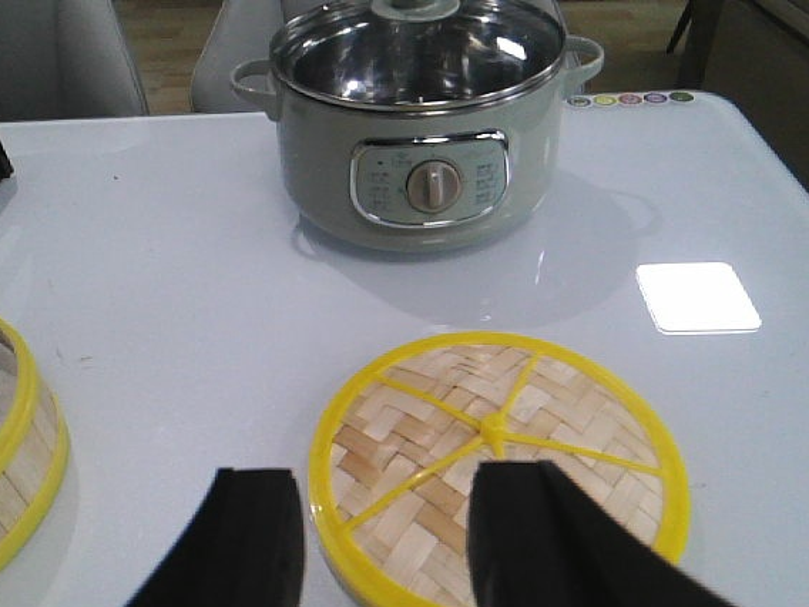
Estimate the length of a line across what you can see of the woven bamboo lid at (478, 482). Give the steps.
Actual span ≈ 22.0 cm
Edges: (328, 559), (642, 400)
Span in the image = √((642 − 328)² + (559 − 400)²) = 352 px
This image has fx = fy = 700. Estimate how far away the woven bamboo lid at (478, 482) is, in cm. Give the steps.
Distance from the camera = focal length × actual span ÷ span in the image = 700 × 22.0 ÷ 352 = 43.8 cm
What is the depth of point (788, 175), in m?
0.664
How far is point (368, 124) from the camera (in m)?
0.500
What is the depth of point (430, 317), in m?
0.544
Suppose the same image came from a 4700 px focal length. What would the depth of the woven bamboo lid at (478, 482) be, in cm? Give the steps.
Distance from the camera = focal length × actual span ÷ span in the image = 4700 × 22.0 ÷ 352 = 293.8 cm
